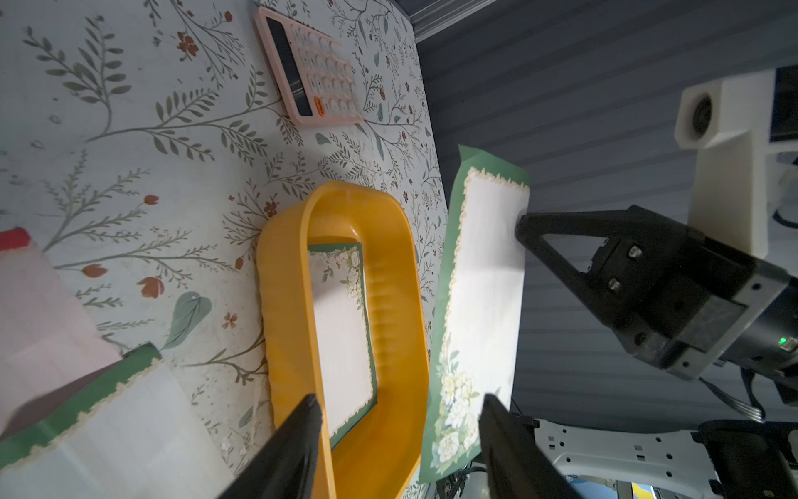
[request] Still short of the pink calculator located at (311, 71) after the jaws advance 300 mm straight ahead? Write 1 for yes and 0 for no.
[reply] 0
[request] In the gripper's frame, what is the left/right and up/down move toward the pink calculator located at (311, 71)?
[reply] Left by 8.4 cm; up by 11.0 cm
